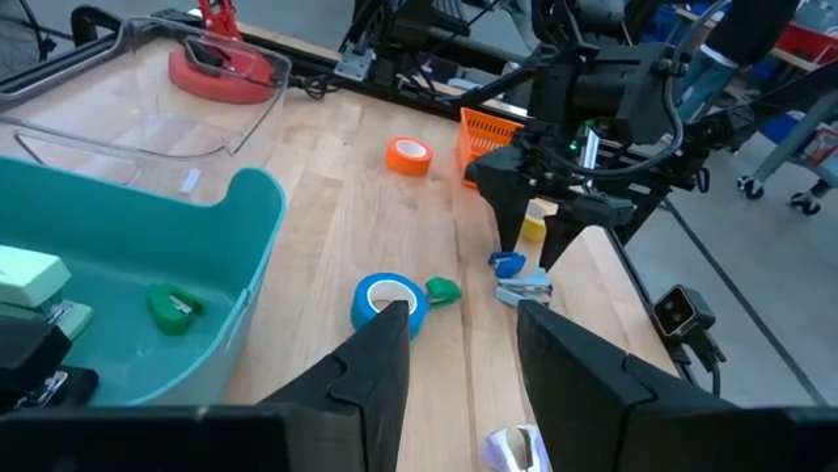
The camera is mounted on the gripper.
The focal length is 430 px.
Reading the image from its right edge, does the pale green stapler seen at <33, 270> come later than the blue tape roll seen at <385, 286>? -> yes
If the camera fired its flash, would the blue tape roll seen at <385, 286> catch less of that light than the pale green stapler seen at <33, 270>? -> yes
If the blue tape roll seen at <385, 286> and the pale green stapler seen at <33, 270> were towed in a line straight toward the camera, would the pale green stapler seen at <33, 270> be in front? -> yes
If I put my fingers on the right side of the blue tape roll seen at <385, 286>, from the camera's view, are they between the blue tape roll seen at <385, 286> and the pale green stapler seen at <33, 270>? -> no
